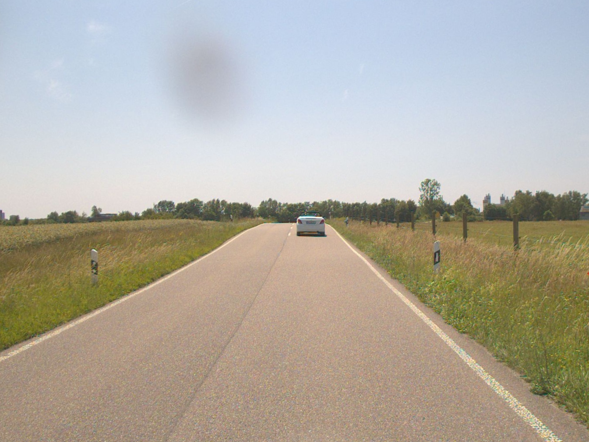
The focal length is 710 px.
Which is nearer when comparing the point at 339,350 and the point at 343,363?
the point at 343,363

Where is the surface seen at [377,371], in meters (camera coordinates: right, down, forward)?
(0.81, 1.40, 6.88)

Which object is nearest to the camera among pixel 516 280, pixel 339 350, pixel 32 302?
pixel 339 350

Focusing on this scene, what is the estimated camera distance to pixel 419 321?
10178 mm

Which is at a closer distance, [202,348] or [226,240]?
[202,348]

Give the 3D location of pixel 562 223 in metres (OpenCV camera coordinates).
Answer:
(17.05, 0.15, 44.24)

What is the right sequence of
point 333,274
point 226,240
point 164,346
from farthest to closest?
point 226,240, point 333,274, point 164,346

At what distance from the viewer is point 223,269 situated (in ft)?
65.1

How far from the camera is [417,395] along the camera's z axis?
5.98m

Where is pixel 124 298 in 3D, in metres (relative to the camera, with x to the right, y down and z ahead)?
(-3.36, 1.47, 14.22)

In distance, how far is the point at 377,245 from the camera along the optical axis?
24.8 meters

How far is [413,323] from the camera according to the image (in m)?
9.88

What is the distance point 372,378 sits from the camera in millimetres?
6627

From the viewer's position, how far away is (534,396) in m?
6.00

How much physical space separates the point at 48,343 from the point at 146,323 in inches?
61.1

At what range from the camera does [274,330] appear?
925 cm

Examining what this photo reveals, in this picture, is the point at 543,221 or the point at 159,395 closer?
the point at 159,395

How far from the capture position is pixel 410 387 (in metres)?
6.28

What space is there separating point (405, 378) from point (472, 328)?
9.46 feet

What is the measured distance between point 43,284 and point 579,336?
10.3 m

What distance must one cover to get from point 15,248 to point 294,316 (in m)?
18.6

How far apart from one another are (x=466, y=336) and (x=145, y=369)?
403 centimetres

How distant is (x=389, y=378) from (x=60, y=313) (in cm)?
666
